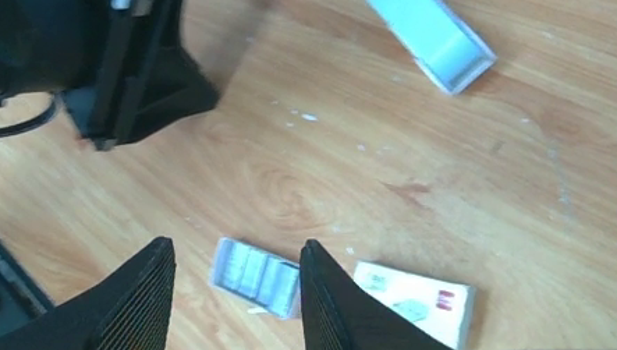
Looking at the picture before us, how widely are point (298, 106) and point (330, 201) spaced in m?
0.060

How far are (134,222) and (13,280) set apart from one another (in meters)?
0.146

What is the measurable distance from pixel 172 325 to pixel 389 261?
0.498 ft

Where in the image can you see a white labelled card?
(412, 303)

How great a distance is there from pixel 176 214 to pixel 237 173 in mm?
54

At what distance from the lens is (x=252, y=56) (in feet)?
1.221

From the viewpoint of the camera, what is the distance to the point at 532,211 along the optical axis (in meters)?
0.277

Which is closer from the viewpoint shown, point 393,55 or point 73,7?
point 73,7

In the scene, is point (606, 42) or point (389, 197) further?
point (389, 197)

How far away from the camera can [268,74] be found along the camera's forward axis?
364 mm

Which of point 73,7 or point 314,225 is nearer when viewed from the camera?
point 73,7

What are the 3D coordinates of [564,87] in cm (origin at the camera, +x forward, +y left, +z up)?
(27.8, -11.4, 4.0)

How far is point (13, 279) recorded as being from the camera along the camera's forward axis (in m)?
0.468

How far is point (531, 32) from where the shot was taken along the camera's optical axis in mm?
289

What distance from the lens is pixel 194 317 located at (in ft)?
1.200

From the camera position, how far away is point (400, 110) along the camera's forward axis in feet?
1.039

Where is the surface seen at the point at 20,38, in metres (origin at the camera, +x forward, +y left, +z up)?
(0.235, 0.118, 0.056)

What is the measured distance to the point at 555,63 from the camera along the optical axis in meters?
0.282
